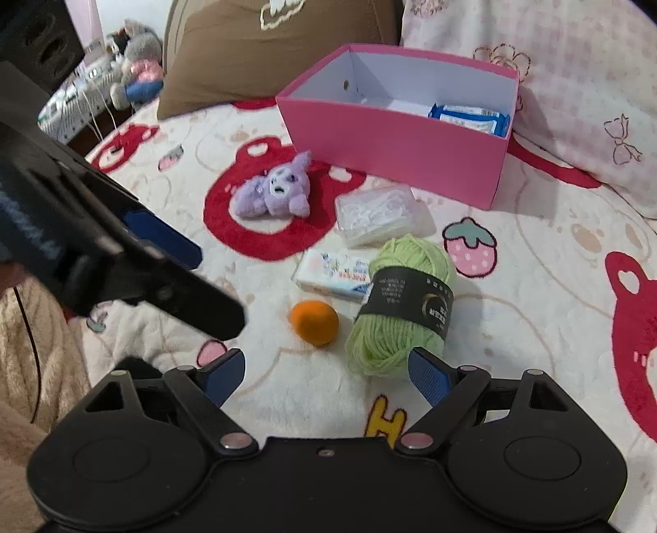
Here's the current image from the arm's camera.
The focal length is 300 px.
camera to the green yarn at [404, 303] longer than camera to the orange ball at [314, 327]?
No.

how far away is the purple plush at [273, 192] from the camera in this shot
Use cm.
Estimated at 31.9 cm.

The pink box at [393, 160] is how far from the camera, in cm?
About 30.1 cm.

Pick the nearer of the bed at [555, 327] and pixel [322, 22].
Looks like the bed at [555, 327].

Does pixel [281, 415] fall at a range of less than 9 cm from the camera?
No.

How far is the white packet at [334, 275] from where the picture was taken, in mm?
It's 266 mm away.

